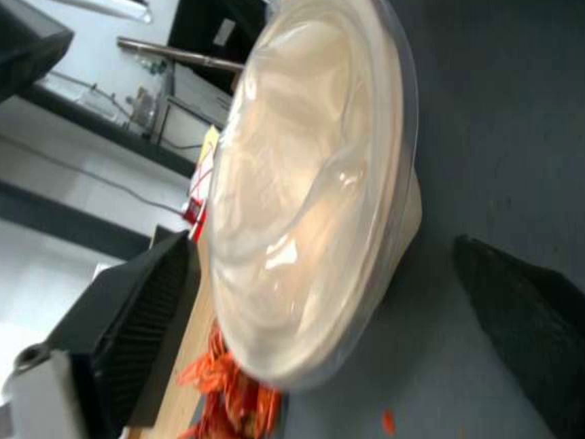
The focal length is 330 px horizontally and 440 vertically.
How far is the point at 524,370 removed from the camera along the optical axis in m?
0.088

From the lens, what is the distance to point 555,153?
0.134m

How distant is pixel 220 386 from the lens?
309mm

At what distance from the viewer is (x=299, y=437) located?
22.3 cm

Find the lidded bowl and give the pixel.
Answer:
(311, 187)

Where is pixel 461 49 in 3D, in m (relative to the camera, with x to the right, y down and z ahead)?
(0.101, -0.076, 0.197)

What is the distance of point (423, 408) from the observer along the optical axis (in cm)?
15.2

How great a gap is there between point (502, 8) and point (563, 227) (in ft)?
0.343

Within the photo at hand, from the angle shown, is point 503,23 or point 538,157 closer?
point 538,157

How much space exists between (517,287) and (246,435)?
0.219 metres

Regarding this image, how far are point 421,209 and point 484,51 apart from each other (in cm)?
7.3

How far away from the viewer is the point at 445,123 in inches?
7.54

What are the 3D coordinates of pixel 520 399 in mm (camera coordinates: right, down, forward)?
(85, 50, 121)

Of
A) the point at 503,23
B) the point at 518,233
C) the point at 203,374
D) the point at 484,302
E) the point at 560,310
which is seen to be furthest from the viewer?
the point at 203,374

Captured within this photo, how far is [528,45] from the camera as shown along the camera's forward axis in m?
0.159

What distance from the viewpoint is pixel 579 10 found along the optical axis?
143mm

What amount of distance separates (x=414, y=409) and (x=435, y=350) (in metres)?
0.024

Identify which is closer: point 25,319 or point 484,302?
point 484,302
